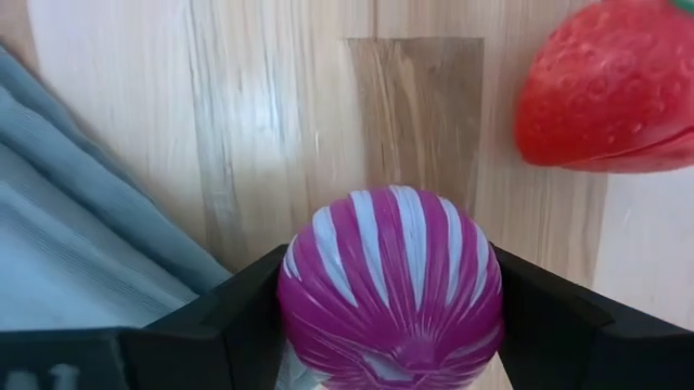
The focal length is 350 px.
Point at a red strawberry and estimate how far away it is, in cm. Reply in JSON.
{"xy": [607, 92], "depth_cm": 7.5}
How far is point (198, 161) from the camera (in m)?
0.109
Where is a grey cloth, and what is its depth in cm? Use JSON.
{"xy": [75, 249], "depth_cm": 9.4}
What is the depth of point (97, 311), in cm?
9.7
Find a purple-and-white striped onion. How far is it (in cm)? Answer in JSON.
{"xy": [392, 287], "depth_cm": 7.2}
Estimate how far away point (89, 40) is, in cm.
10.1
